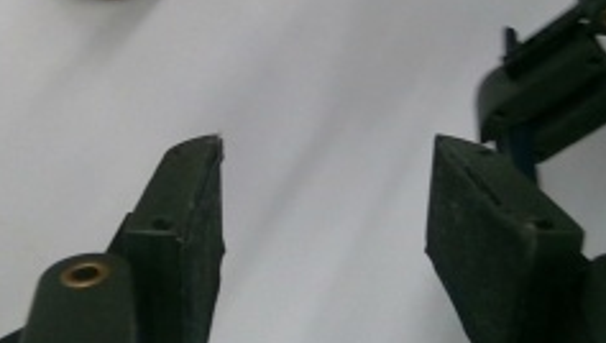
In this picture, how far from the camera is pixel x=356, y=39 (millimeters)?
~281 mm
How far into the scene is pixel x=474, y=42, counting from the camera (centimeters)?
~28.3 cm
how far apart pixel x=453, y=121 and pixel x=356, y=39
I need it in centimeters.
~6.3 cm
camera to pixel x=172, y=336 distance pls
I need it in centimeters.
~7.8 cm
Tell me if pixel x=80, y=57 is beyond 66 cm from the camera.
no
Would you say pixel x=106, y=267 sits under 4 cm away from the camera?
no
